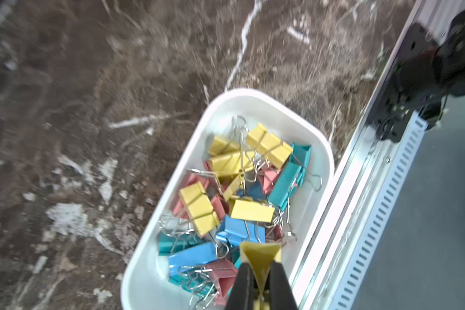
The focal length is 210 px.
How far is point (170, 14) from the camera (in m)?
0.254
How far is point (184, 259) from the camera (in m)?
0.230
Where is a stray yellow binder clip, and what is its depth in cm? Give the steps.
Position in the image: (272, 148)
Edge pixels: (249, 131), (286, 159)
Apparent size = sqrt((286 - 249)^2 + (159 - 131)^2) = 46 px
Physical size: about 5.0 cm
Distance from the camera = focal length * physical size / apparent size = 210 * 5.0 / 46 = 22.8 cm
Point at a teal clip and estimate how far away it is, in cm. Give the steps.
Position in the image: (281, 193)
Edge pixels: (275, 205), (297, 164)
Apparent size = sqrt((297 - 275)^2 + (205 - 164)^2) = 47 px
Physical size: about 5.1 cm
Distance from the camera = focal length * physical size / apparent size = 210 * 5.1 / 47 = 22.8 cm
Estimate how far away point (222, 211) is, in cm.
22.7
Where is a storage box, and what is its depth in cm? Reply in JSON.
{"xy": [154, 301], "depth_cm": 21.6}
